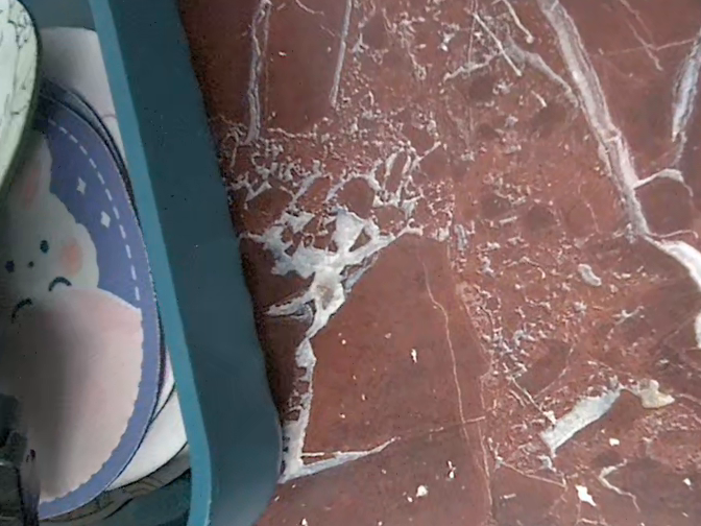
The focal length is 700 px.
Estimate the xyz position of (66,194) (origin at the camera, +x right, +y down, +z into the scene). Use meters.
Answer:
(-0.114, -0.024, 0.316)

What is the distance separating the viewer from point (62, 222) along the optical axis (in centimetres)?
31.7

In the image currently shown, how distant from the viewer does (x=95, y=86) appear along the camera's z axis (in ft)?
1.05

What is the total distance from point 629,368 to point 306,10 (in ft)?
0.63

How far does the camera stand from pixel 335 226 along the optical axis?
0.30 m

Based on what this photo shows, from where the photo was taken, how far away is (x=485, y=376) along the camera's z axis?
0.27 m

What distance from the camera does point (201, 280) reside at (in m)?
0.27

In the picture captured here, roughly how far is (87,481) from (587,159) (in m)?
0.24

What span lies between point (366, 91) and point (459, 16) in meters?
0.05

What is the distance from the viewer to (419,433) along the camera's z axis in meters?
0.28

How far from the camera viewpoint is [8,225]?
33.3 cm

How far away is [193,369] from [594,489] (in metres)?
0.15

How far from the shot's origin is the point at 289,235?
313 millimetres

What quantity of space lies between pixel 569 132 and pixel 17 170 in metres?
0.23

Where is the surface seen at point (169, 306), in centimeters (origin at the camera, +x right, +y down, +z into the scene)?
(-5.8, 1.5, 24.6)

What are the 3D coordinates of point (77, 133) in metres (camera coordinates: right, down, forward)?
(-0.108, -0.048, 0.314)

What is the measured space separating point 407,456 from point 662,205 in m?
0.13

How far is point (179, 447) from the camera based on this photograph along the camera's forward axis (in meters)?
0.31
